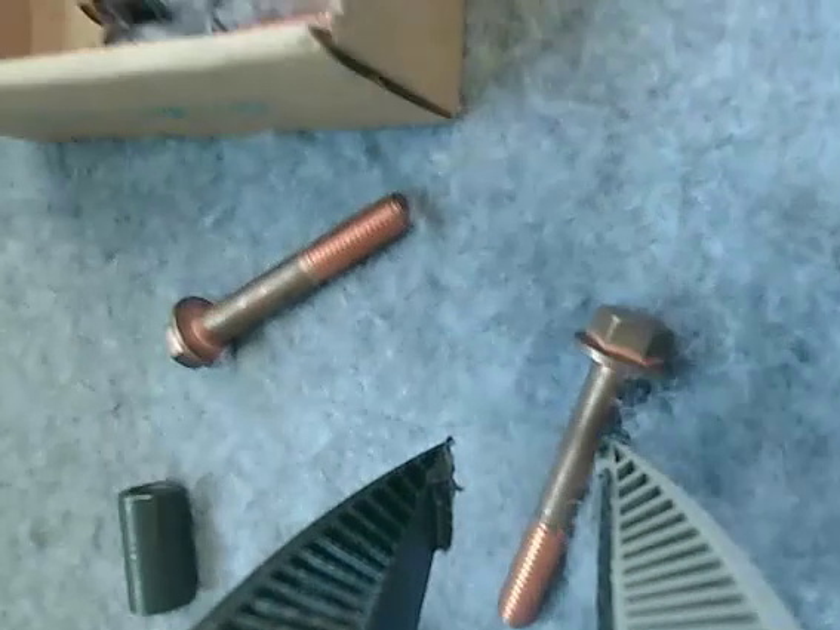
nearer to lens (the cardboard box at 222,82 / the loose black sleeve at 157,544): the cardboard box
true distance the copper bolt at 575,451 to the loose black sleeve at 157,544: 12cm
